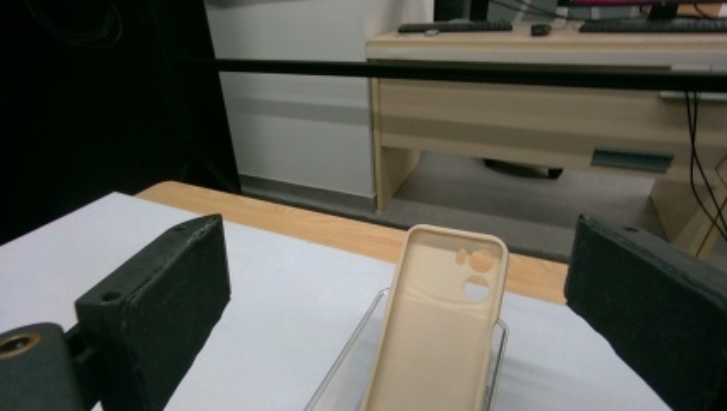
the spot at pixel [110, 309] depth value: 5.6 centimeters
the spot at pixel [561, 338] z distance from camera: 33.7 centimeters
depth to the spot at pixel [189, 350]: 7.6 centimeters
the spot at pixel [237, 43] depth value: 158.1 centimeters
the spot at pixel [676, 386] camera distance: 6.7 centimeters
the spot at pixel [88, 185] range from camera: 131.5 centimeters
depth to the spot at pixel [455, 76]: 100.3 centimeters
